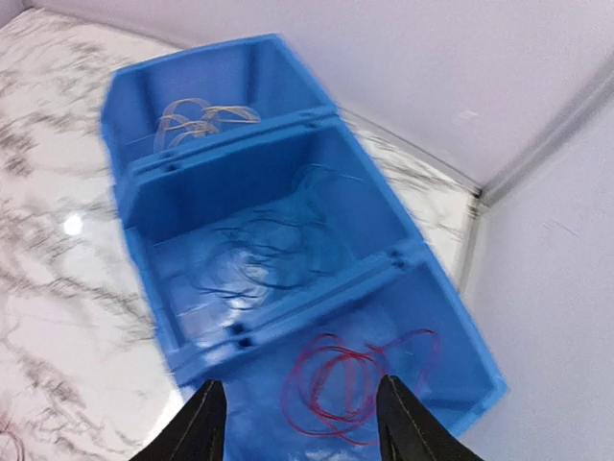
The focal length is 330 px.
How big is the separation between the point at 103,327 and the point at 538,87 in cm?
57.2

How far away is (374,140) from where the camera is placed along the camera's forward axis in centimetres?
46.2

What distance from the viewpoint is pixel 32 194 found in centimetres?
33.6

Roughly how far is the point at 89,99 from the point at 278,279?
40.1 cm

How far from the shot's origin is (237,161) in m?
0.290

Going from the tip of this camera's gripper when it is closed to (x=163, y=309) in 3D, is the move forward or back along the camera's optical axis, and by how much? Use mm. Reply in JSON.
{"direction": "forward", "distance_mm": 171}

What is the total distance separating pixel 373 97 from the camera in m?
0.454

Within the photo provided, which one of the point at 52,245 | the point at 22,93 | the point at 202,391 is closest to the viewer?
the point at 202,391

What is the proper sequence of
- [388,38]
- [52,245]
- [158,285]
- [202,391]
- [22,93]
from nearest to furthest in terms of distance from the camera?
[202,391] < [158,285] < [52,245] < [388,38] < [22,93]

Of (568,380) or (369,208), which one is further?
(369,208)

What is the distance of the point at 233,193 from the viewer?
0.333 metres

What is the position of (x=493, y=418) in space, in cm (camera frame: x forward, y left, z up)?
(24.8, -19.0, -18.5)

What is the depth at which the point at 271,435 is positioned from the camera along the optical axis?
0.277 metres

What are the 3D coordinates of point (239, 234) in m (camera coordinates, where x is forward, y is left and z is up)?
(0.359, 0.065, -0.007)

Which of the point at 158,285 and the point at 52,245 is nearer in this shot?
the point at 158,285

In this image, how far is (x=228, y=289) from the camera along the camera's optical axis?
33.2 cm

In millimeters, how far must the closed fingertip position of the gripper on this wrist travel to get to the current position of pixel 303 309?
133

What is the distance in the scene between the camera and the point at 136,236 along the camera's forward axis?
11.27 inches

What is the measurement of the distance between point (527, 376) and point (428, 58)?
1.245 feet

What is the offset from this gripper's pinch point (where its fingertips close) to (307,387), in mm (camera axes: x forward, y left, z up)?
(209, -8, -105)

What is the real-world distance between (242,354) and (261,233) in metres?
0.174

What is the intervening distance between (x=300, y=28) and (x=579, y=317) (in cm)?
47.5

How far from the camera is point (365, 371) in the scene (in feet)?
1.041

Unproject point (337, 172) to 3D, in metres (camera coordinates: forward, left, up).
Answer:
(0.341, -0.040, 0.058)

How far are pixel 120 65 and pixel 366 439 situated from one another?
2.083 feet

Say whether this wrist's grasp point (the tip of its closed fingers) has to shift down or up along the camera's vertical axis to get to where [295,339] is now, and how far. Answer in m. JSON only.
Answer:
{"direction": "down", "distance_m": 0.060}

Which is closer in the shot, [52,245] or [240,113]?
[52,245]
